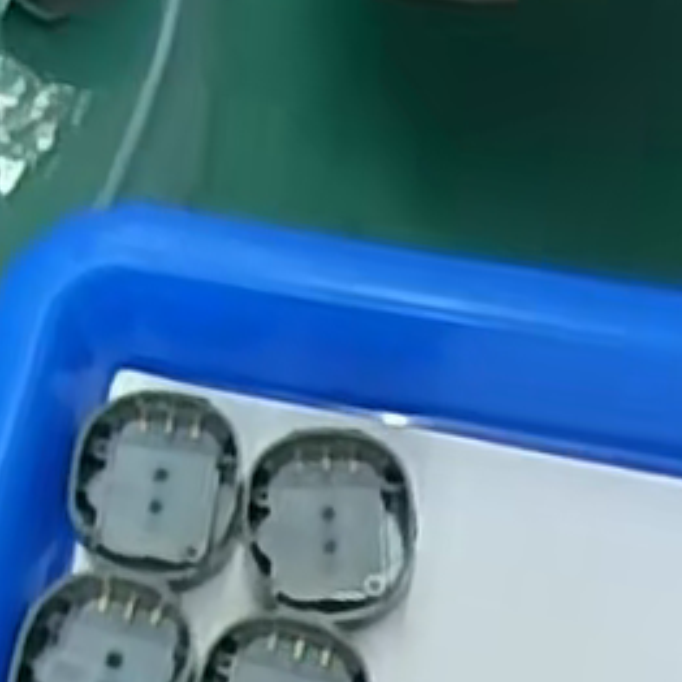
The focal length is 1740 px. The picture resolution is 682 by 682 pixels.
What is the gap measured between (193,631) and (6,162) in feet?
0.325

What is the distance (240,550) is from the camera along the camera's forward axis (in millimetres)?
255

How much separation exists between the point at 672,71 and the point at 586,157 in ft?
0.072

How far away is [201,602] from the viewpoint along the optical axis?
0.252 metres

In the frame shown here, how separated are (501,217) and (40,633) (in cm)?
14.0

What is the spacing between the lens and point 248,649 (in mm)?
249

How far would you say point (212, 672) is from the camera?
0.805 feet

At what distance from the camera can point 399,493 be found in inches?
10.22

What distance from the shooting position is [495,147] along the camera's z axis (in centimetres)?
34.1

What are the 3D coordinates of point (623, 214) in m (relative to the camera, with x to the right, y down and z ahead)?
(0.054, -0.024, 0.345)

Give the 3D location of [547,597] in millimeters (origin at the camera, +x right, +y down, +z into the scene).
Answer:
(31, 38, 259)

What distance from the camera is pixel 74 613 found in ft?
0.819

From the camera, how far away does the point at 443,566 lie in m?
0.259

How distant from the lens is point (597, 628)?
0.257 metres

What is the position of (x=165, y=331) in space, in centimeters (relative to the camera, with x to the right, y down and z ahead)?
(-2.8, -0.1, 27.3)
